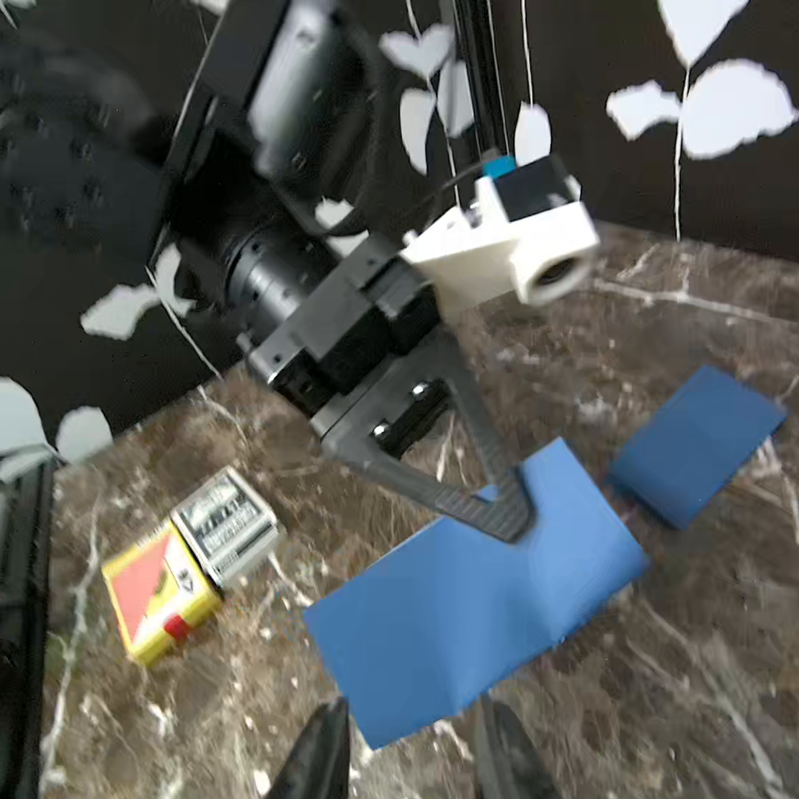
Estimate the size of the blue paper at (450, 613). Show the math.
Physical span ≈ 11.6 cm
Opposite edges: (341, 689), (608, 505)
Span in the image = √((608 - 341)² + (689 - 505)²) = 324 px
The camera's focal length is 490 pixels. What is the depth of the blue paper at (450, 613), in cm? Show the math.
Depth = focal length × physical span / span in the image = 490 × 11.6 / 324 = 17.5 cm
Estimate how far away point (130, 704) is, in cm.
34.0
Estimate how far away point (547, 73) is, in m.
0.596
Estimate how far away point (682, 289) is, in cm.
46.5
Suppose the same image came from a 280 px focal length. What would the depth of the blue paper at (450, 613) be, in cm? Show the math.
Depth = focal length × physical span / span in the image = 280 × 11.6 / 324 = 10.0 cm
